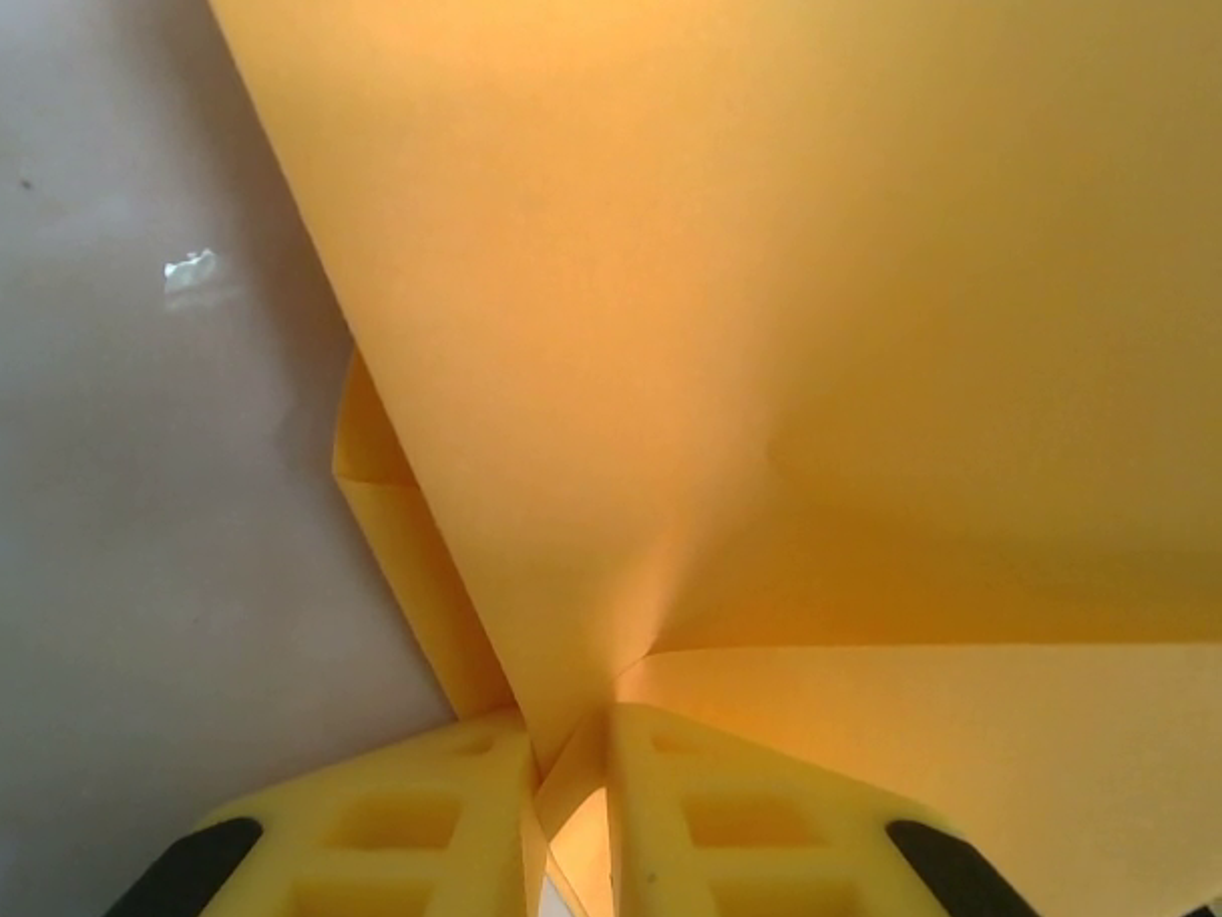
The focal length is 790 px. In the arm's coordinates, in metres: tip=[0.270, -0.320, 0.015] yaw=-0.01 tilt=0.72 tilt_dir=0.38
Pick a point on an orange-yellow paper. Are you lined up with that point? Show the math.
Orange-yellow paper: pixel (782, 290)
Where the gripper would land, going straight down: (572, 737)
Gap right in the image ≈ 0.016 m
Gap up in the image ≈ 0.052 m
Image right, in the arm's axes = (cos(yaw), sin(yaw)) = (cos(-0.01), sin(-0.01)) = (1.000, -0.010)
Image up, in the arm's axes = (-sin(yaw), cos(yaw)) = (0.010, 1.000)
Move = gap right * image right + gap up * image up = 0.016 * (1.000, -0.010) + 0.052 * (0.010, 1.000) = (0.017, 0.052) m
New position = tip + move = (0.270, -0.320) + (0.017, 0.052) = (0.287, -0.268) m
Distance to move = sqrt(0.017^2 + 0.052^2) = 0.055 m
Lined up (within 0.02 m)? 0.055 >= 0.02, so no
